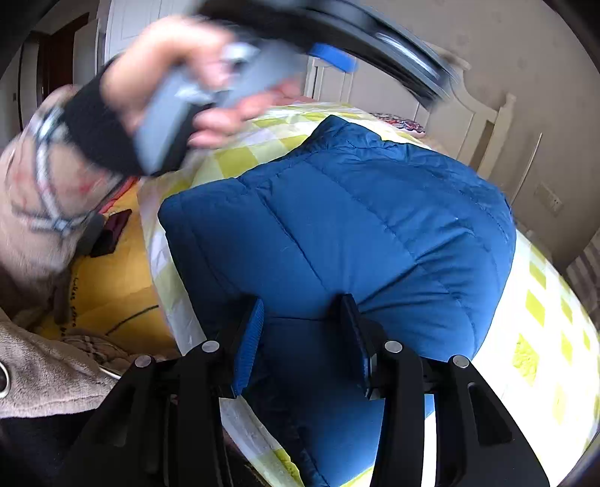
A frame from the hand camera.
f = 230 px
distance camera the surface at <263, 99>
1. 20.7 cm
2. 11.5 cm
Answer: 2.
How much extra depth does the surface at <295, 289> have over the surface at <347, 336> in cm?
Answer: 2.5 cm.
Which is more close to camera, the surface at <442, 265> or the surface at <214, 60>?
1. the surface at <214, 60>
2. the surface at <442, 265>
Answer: 1.
